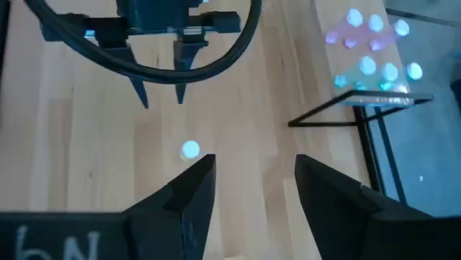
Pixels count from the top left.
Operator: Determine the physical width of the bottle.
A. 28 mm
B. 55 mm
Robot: A
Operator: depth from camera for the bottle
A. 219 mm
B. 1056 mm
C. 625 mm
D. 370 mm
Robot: D
